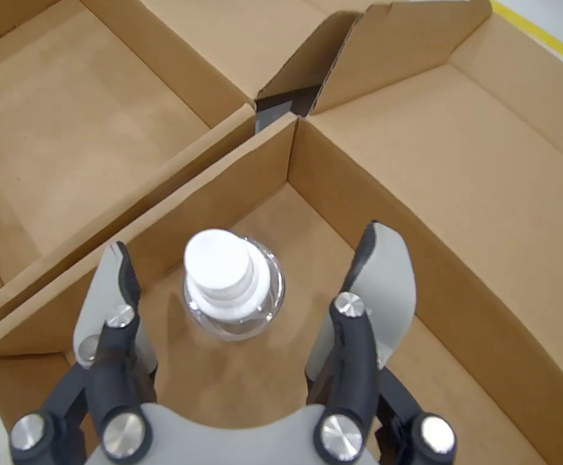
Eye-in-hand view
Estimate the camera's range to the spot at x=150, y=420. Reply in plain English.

By my estimate, the spot at x=150, y=420 is 5.7 cm from the camera.

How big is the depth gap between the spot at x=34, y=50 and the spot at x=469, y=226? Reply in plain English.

Taking the spot at x=469, y=226 as the reference, the spot at x=34, y=50 is farther away by 9.8 cm.

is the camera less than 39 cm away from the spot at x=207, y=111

Yep.

